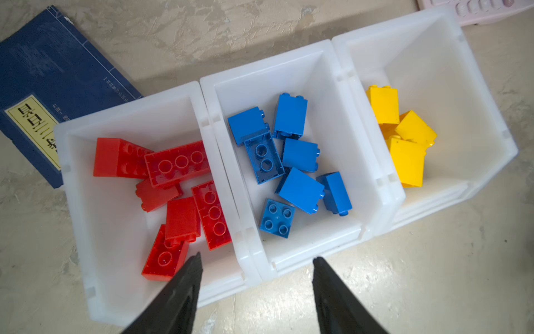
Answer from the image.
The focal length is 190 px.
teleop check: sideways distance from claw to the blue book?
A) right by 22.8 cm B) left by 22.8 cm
B
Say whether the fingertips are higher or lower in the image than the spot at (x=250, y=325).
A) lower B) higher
B
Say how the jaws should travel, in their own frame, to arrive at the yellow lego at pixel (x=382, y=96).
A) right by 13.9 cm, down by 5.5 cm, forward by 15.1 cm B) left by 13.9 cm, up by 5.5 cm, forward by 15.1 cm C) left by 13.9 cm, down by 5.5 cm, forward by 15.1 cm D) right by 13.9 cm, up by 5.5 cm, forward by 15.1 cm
D
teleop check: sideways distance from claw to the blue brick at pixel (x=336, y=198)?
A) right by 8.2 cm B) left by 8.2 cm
A
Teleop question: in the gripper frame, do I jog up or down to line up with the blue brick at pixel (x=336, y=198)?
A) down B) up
A
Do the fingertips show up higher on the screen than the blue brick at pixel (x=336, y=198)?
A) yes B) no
B
